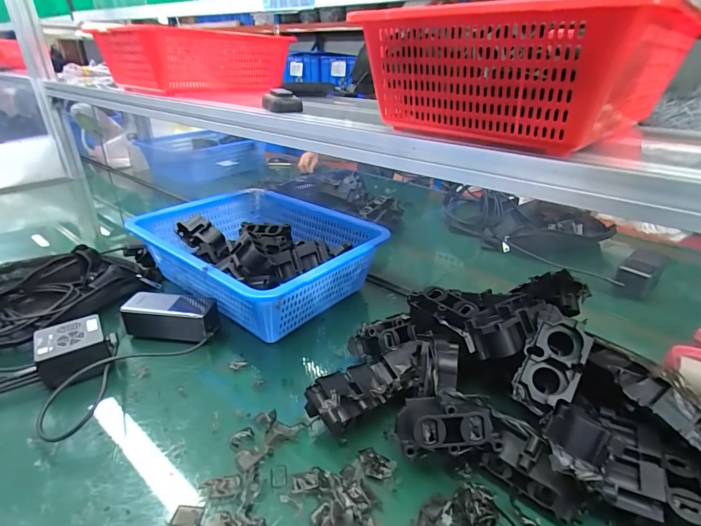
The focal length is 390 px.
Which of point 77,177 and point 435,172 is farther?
point 77,177

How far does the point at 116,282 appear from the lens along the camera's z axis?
2.233 feet

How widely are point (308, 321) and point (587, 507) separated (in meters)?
0.420

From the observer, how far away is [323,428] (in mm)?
457

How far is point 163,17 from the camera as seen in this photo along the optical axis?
1.033 meters

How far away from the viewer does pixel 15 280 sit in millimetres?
707

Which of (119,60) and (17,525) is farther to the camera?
(119,60)

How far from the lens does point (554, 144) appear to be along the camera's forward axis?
0.357m

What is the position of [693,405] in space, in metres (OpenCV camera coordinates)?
(0.336, 0.140, 0.382)

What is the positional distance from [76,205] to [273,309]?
1452mm

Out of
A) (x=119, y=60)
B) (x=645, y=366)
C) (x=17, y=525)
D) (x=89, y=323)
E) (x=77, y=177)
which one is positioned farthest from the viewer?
(x=77, y=177)

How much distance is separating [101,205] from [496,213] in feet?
6.203

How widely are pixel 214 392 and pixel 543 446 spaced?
0.389 meters

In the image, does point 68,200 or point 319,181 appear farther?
point 68,200

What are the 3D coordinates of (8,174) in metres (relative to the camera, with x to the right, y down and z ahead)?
(-1.166, -0.301, 1.328)

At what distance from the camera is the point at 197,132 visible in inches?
59.10

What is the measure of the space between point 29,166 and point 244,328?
1.270 metres

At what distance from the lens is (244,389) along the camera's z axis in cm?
51.3

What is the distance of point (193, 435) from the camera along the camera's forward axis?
0.446 metres

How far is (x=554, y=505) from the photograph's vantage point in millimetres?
371

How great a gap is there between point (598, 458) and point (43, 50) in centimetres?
174.7

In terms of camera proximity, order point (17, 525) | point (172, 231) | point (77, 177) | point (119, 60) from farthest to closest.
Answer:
point (77, 177)
point (119, 60)
point (172, 231)
point (17, 525)

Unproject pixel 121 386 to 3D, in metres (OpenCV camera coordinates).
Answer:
(-0.306, 0.165, 0.521)
